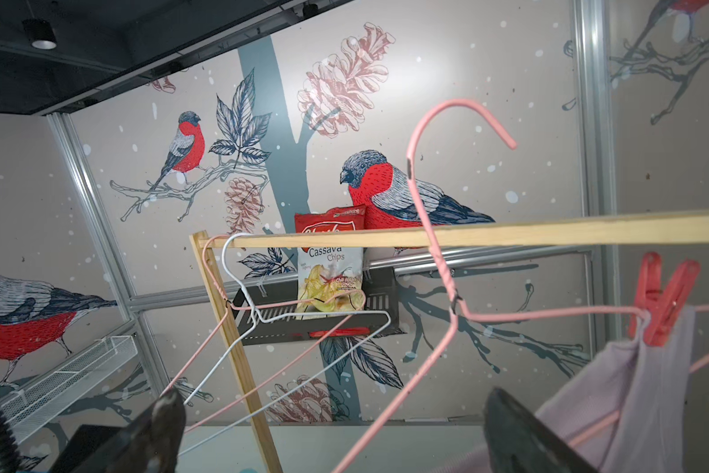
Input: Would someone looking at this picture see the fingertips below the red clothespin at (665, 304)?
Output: Yes.
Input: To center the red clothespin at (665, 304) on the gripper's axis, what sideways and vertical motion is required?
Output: Move 21.3 centimeters to the right and 3.7 centimeters down.
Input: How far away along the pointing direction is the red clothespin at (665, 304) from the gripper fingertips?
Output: The red clothespin at (665, 304) is 9.2 centimeters ahead.
